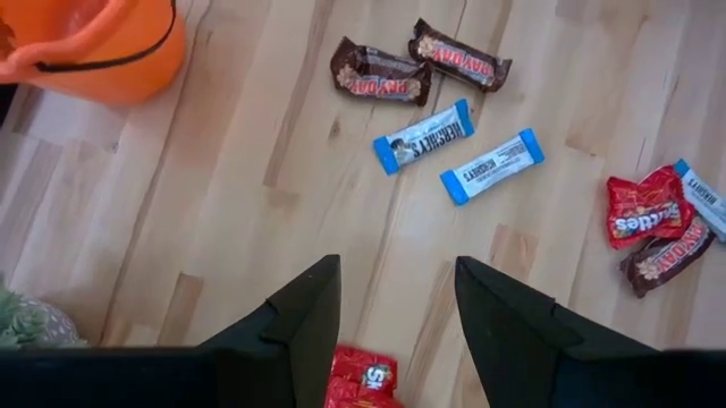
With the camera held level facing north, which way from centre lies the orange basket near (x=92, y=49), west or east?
west
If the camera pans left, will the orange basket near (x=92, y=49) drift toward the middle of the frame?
yes
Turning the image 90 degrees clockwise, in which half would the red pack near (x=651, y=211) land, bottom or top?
bottom
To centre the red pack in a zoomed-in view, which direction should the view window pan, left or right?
right
